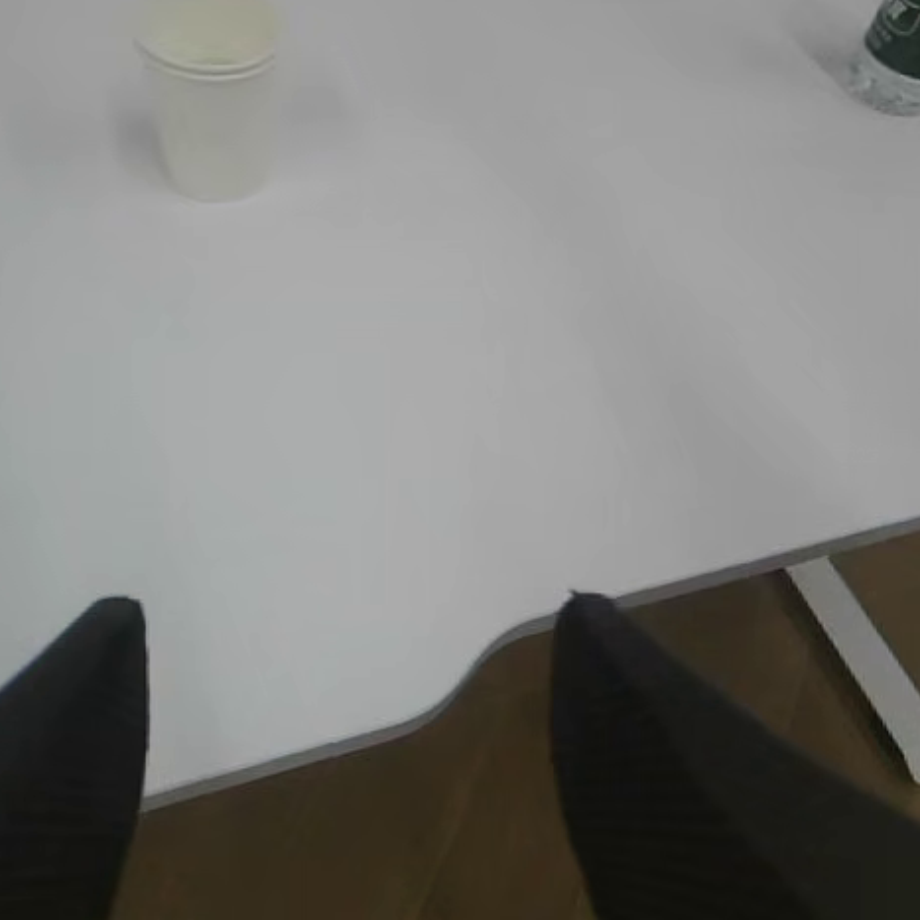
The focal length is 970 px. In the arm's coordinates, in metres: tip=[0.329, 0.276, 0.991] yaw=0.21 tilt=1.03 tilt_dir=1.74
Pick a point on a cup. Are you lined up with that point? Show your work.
Cup: pixel (211, 89)
Spot straight below the gripper: below the image
Offset right in the image ≈ -0.050 m
Offset up in the image ≈ 0.346 m
Image right, in the arm's axes = (cos(yaw), sin(yaw)) = (cos(0.21), sin(0.21)) = (0.978, 0.208)
Image up, in the arm's axes = (-sin(yaw), cos(yaw)) = (-0.208, 0.978)
Move = offset right × image right + offset up × image up = -0.050 × (0.978, 0.208) + 0.346 × (-0.208, 0.978) = (-0.121, 0.328) m
Goal = tip + move = (0.329, 0.276) + (-0.121, 0.328) = (0.208, 0.604) m
Distance to move = √((-0.121)² + 0.328²) = 0.350 m
Lined up (within 0.02 m)? 0.350 ≥ 0.02, so no
